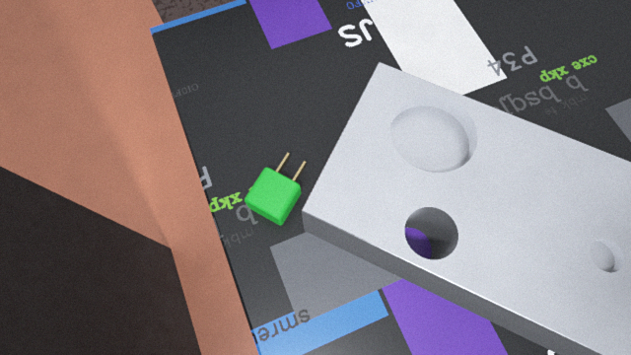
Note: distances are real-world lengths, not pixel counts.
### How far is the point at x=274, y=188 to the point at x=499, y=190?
13.0 cm

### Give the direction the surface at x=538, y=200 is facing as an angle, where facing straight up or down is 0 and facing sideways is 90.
0 deg

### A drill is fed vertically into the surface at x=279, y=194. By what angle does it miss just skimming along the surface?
90 deg

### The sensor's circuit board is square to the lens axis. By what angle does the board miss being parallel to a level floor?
20 deg

